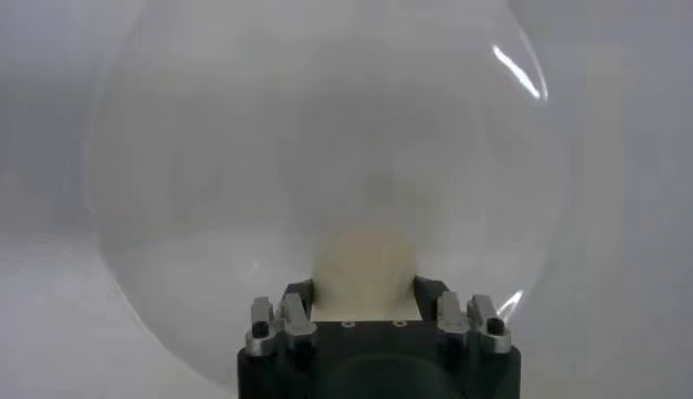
From where this photo was taken, how far away is the plate at pixel x=218, y=164?
a: 0.081 m
b: 0.227 m
c: 0.048 m
d: 0.136 m
=> b: 0.227 m
I need to know if point x=167, y=321 is closer than 0.34 m to the camera.
a: No
b: Yes
=> b: Yes
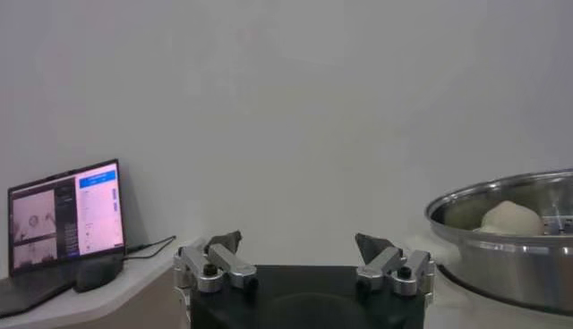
From where this photo was taken, how far away is the steamer at pixel x=501, y=260?
a: 0.043 m
b: 0.154 m
c: 0.082 m
d: 0.292 m
=> d: 0.292 m
I need to know if point x=177, y=78 is closer than 0.4 m to the camera.
a: No
b: Yes
=> a: No
